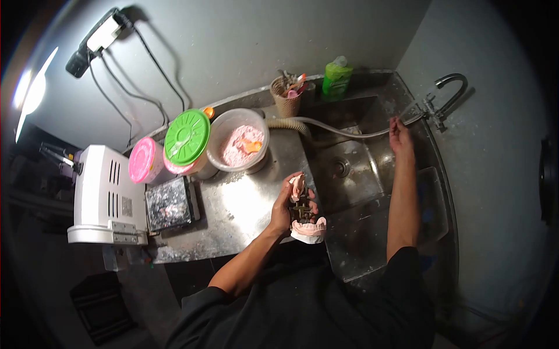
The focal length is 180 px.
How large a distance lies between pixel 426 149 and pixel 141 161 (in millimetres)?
998

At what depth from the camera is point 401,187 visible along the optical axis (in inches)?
14.89

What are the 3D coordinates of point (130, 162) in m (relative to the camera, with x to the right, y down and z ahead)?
(-0.535, -0.064, 0.472)

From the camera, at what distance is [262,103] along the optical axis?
613mm

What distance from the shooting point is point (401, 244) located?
0.337 meters

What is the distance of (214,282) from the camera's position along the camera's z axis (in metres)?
0.349

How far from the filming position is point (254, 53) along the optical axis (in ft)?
1.333

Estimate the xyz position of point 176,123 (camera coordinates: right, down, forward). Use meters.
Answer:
(-0.314, -0.174, 0.456)

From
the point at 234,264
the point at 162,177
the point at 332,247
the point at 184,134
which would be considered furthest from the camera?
the point at 162,177

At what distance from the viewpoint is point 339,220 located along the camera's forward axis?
548 mm

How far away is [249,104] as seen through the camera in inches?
23.29

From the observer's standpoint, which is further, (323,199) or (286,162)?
(323,199)

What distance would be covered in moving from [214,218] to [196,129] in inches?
12.10

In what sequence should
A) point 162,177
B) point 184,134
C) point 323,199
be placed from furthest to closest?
1. point 323,199
2. point 162,177
3. point 184,134

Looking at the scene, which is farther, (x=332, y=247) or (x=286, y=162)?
(x=286, y=162)

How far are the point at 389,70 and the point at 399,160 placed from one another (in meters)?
0.441

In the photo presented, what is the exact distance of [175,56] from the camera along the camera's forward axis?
319 mm

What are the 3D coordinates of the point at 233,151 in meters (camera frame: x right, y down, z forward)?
(-0.133, -0.082, 0.495)

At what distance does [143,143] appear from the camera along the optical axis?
467 mm

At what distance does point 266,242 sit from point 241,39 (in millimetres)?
505

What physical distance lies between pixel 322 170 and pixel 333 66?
52.4 cm

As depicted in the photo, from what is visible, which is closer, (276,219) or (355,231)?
(276,219)

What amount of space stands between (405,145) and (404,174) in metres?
0.086
